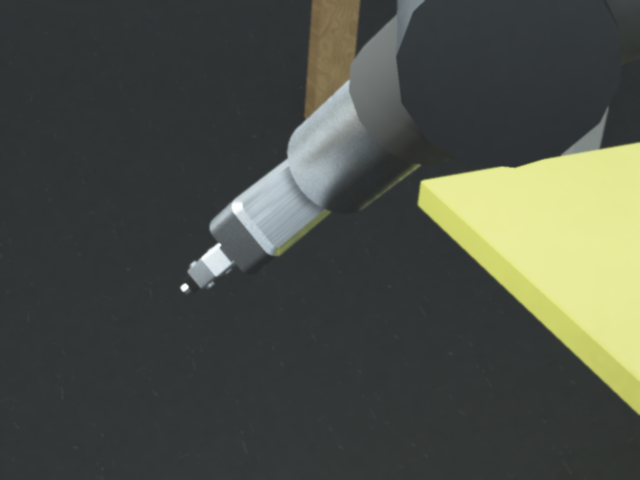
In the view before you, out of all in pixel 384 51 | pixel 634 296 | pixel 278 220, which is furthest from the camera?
pixel 634 296

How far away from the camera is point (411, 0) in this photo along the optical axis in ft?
1.52

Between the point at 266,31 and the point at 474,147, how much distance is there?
2651mm

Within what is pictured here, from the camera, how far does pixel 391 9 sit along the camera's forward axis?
10.758ft

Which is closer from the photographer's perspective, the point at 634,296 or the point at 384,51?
the point at 384,51

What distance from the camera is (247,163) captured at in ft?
7.93

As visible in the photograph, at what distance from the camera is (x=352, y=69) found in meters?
0.54

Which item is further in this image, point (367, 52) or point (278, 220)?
point (278, 220)

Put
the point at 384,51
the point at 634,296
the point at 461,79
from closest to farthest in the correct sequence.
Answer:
the point at 461,79 → the point at 384,51 → the point at 634,296

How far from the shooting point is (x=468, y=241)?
106.2 cm

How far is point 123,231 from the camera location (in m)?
2.15

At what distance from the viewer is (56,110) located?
8.431ft

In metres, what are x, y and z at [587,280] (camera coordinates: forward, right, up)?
(0.986, 0.228, -0.035)

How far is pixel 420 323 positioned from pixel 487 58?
1527 mm

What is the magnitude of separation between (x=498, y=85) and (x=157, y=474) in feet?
4.09

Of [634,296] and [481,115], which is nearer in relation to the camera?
[481,115]

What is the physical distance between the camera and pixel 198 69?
111.01 inches

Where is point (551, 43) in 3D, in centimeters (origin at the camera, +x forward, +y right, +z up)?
(45.0, 9.0, 7.6)

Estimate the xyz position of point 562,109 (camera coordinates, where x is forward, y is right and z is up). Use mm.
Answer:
(464, 97, 52)

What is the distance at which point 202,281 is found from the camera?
0.63m

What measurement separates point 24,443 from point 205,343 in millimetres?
351

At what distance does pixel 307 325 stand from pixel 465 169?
0.69m
